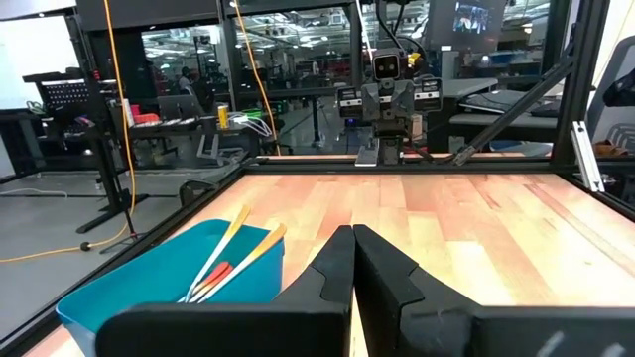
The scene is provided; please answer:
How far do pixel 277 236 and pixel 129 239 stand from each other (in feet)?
7.712

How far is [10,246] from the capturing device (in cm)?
229.6

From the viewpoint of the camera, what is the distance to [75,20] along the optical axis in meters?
3.057

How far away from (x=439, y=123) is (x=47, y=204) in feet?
11.903

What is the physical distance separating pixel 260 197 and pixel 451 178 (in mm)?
412

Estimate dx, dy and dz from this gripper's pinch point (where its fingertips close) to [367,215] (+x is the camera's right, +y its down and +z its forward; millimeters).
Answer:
(70, 38, 437)

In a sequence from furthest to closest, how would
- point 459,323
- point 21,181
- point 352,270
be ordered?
1. point 21,181
2. point 352,270
3. point 459,323

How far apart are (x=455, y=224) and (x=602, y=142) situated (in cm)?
104.3

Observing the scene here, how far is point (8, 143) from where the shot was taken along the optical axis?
11.749 ft

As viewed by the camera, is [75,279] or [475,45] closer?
[475,45]

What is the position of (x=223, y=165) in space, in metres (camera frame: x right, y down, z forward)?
(-1.010, -0.175, 3.356)

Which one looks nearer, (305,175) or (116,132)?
(305,175)

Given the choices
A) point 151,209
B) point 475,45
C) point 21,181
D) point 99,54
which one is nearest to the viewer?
point 475,45

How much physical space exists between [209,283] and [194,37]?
3.763 m

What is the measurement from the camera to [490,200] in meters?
0.573

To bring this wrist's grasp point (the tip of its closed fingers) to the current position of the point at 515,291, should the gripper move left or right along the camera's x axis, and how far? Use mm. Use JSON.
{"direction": "right", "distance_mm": 203}

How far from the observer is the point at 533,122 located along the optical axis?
0.917 m

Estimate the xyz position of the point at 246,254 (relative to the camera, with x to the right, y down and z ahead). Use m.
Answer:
(-0.092, 0.090, 0.399)

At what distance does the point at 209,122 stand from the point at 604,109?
1982mm

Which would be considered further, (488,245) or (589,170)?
(589,170)

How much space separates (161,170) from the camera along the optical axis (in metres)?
3.763

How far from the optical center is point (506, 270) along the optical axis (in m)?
0.383

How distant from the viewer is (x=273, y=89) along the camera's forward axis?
361.2cm

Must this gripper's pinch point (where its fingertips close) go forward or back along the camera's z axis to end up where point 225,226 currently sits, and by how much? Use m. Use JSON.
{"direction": "forward", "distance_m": 0.297}

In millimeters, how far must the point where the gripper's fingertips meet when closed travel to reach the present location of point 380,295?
39

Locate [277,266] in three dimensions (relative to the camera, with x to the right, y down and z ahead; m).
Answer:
(-0.047, 0.093, 0.354)

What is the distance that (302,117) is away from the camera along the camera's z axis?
11.783 ft
